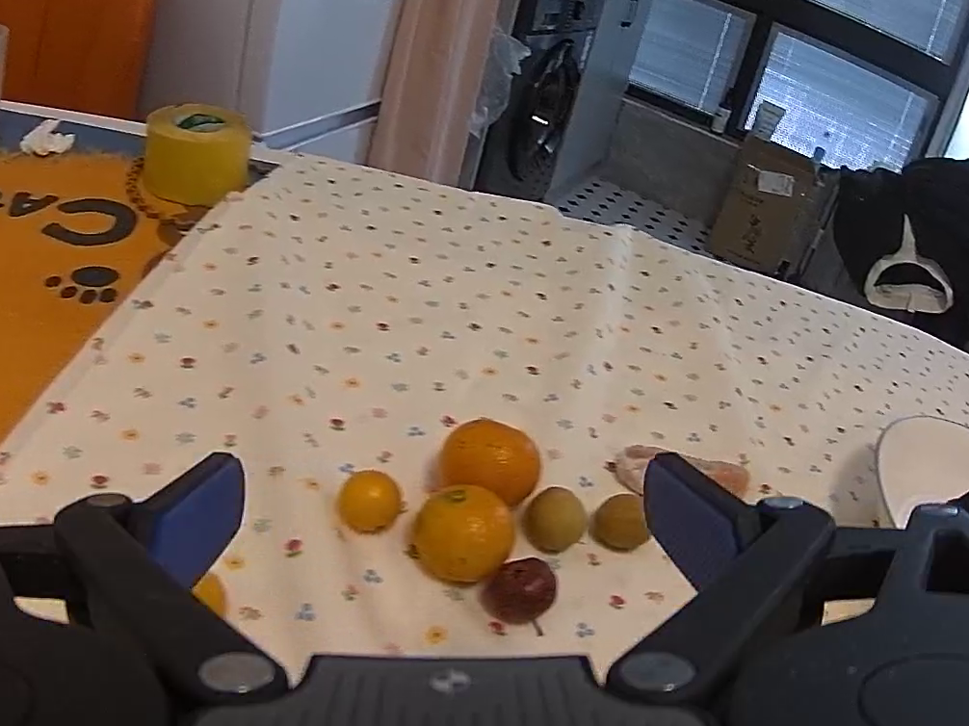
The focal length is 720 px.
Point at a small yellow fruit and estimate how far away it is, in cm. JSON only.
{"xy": [371, 499], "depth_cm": 27.7}
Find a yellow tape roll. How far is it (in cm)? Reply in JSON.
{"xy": [195, 146], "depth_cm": 47.2}
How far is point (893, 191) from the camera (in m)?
1.174
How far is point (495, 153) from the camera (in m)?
1.848
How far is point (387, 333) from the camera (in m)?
0.408
